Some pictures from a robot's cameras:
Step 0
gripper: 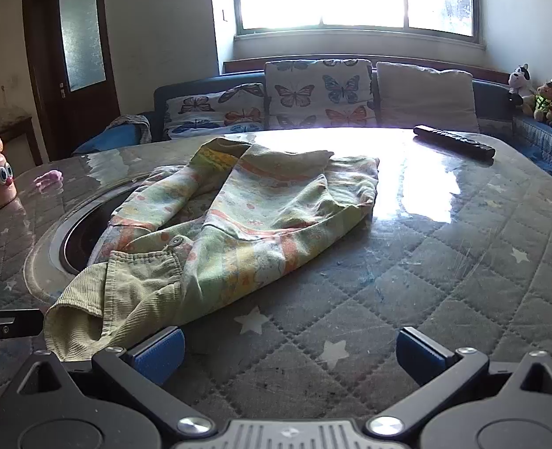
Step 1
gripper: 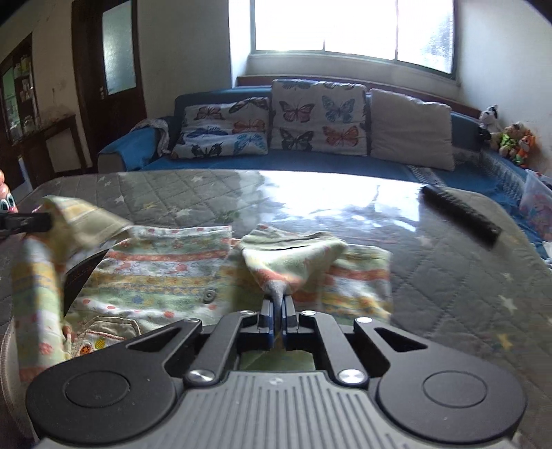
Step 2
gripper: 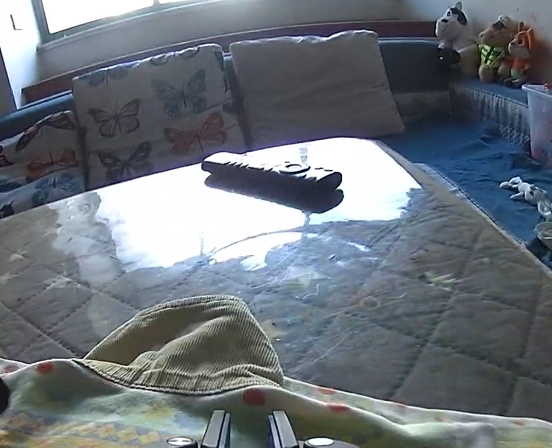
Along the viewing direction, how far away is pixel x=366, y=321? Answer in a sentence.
The z-distance from the camera to pixel x=366, y=321 is 9.6 inches.
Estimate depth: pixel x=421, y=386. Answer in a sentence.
Pixel x=421, y=386 has a depth from the camera of 7.7 inches.
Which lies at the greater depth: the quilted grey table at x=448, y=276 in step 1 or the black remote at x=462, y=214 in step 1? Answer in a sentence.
As for the quilted grey table at x=448, y=276 in step 1 and the black remote at x=462, y=214 in step 1, the farther away is the black remote.
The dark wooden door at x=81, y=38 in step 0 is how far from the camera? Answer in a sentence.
The estimated depth of the dark wooden door at x=81, y=38 in step 0 from the camera is 83.4 inches.
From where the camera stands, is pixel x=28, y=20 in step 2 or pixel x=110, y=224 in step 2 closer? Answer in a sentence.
The nearer to the camera, of pixel x=28, y=20 in step 2 and pixel x=110, y=224 in step 2, is pixel x=110, y=224 in step 2.
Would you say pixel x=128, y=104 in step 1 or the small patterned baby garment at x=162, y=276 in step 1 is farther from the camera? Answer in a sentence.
Of the pair pixel x=128, y=104 in step 1 and the small patterned baby garment at x=162, y=276 in step 1, the one farther out is pixel x=128, y=104 in step 1.
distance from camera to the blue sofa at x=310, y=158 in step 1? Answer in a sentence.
Looking through the camera, the blue sofa at x=310, y=158 in step 1 is about 56.5 inches away.
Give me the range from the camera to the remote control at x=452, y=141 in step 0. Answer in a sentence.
The picture puts the remote control at x=452, y=141 in step 0 at a depth of 20.3 inches.
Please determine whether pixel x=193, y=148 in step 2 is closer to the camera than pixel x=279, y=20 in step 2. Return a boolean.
true
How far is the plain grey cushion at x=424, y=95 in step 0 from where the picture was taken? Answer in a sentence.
The distance between the camera and the plain grey cushion at x=424, y=95 in step 0 comes out to 64.2 inches.
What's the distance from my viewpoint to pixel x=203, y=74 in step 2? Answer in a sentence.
From where the picture was taken, pixel x=203, y=74 in step 2 is about 65.3 inches away.
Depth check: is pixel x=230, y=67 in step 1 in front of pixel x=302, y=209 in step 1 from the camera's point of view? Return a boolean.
false
